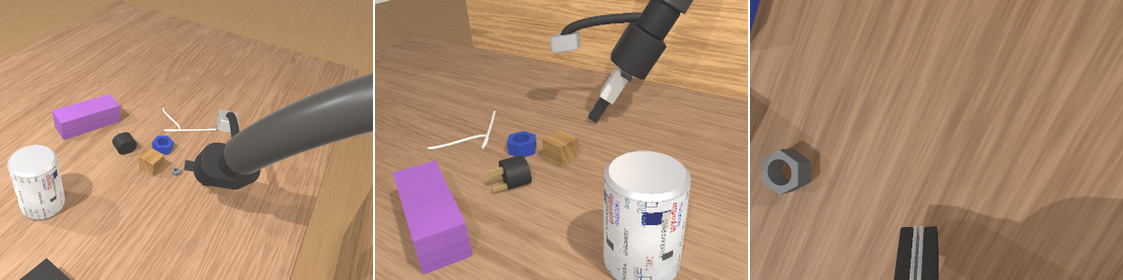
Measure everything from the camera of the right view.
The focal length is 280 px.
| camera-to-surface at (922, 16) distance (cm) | 11.3 |
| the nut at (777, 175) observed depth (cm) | 12.1 |
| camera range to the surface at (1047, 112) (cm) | 10.5 |
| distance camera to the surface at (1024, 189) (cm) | 10.6 |
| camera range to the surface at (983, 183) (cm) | 10.9 |
